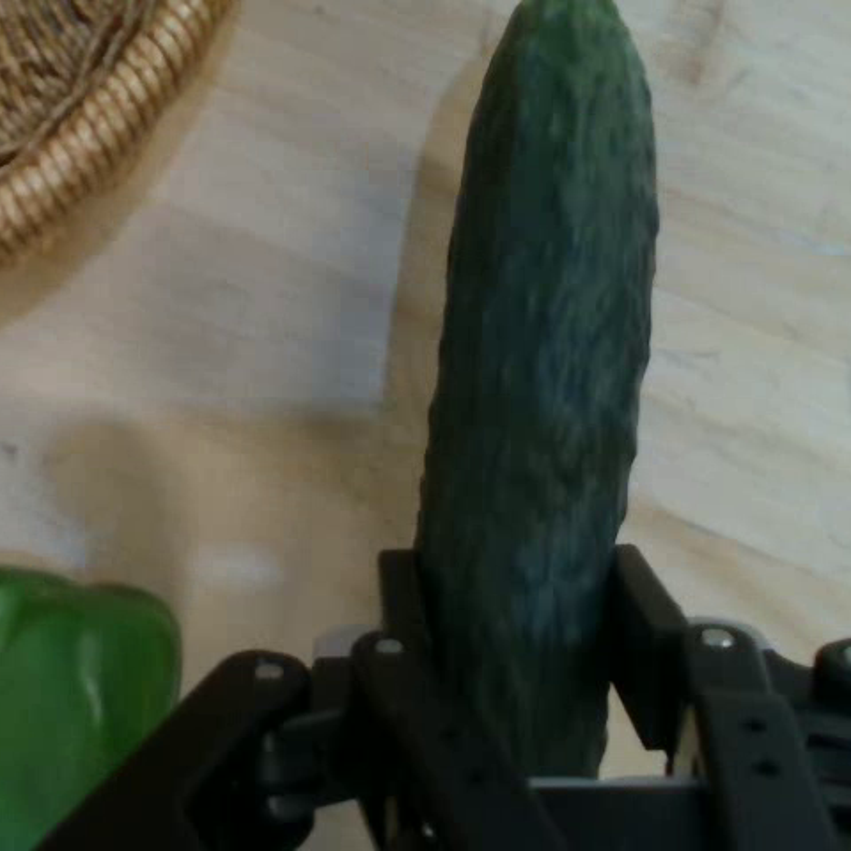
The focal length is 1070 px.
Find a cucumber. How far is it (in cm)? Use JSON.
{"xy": [546, 327], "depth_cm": 15.9}
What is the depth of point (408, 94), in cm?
25.9
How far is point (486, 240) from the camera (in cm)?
16.5
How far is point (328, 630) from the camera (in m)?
0.247
